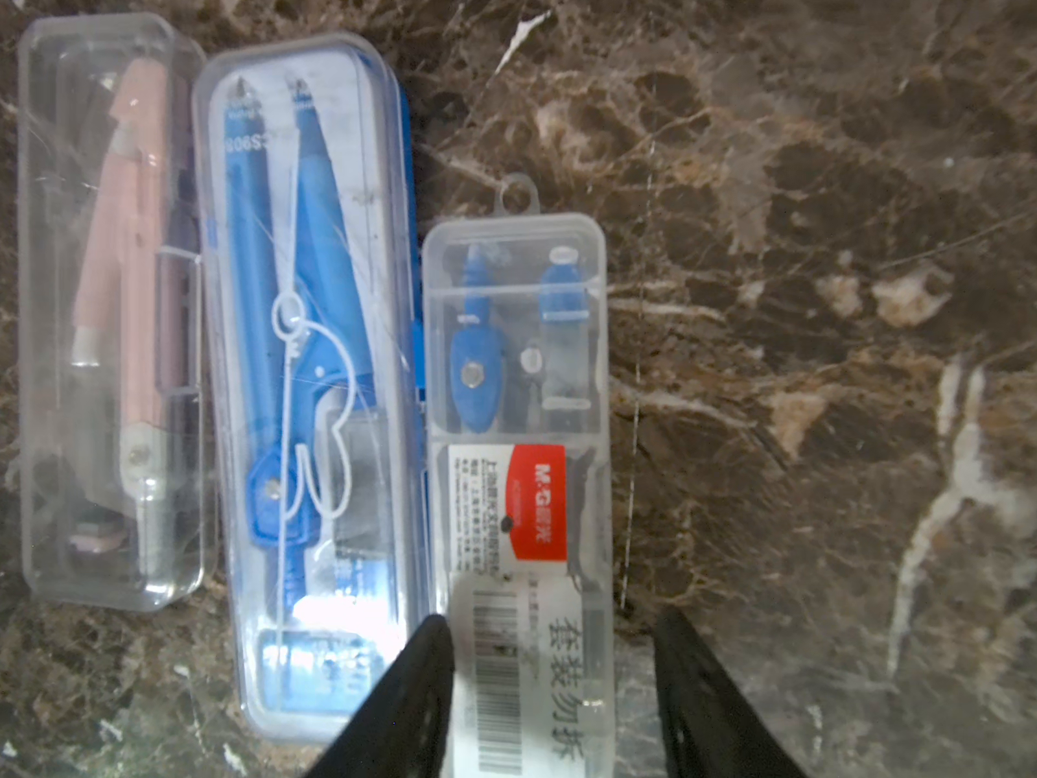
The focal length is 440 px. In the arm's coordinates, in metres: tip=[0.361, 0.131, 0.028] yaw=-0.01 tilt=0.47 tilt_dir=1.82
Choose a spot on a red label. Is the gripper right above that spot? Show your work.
Red label: pixel (540, 504)
Spot straight below the gripper: (553, 634)
Gap right in the picture ≈ -0.002 m
Gap up in the picture ≈ 0.027 m
Picture right, in the arm's axes = (cos(yaw), sin(yaw)) = (cos(-0.01), sin(-0.01)) = (1.000, -0.010)
Picture up, in the arm's axes = (-sin(yaw), cos(yaw)) = (0.010, 1.000)
Move = gap right · picture right + gap up · picture up = -0.002 · (1.000, -0.010) + 0.027 · (0.010, 1.000) = (-0.002, 0.027) m
Goal = tip + move = (0.361, 0.131) + (-0.002, 0.027) = (0.359, 0.158) m
Distance to move = √((-0.002)² + 0.027²) = 0.027 m
Lined up (within 0.02 m)? 0.027 ≥ 0.02, so no
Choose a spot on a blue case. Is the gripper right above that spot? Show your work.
Blue case: pixel (309, 377)
Spot straight below the gripper: (553, 634)
Gap right in the picture ≈ -0.059 m
Gap up in the picture ≈ 0.052 m
Picture right, in the arm's axes = (cos(yaw), sin(yaw)) = (cos(-0.01), sin(-0.01)) = (1.000, -0.010)
Picture up, in the arm's axes = (-sin(yaw), cos(yaw)) = (0.010, 1.000)
Move = gap right · picture right + gap up · picture up = -0.059 · (1.000, -0.010) + 0.052 · (0.010, 1.000) = (-0.058, 0.053) m
Goal = tip + move = (0.361, 0.131) + (-0.058, 0.053) = (0.303, 0.184) m
Distance to move = √((-0.058)² + 0.053²) = 0.079 m
Lined up (within 0.02 m)? 0.079 ≥ 0.02, so no
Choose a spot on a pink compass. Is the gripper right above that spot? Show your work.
Pink compass: pixel (109, 308)
Spot straight below the gripper: (553, 634)
Gap right in the picture ≈ -0.120 m
Gap up in the picture ≈ 0.069 m
Picture right, in the arm's axes = (cos(yaw), sin(yaw)) = (cos(-0.01), sin(-0.01)) = (1.000, -0.010)
Picture up, in the arm's axes = (-sin(yaw), cos(yaw)) = (0.010, 1.000)
Move = gap right · picture right + gap up · picture up = -0.120 · (1.000, -0.010) + 0.069 · (0.010, 1.000) = (-0.119, 0.070) m
Goal = tip + move = (0.361, 0.131) + (-0.119, 0.070) = (0.242, 0.201) m
Distance to move = √((-0.119)² + 0.070²) = 0.138 m
Lined up (within 0.02 m)? 0.138 ≥ 0.02, so no
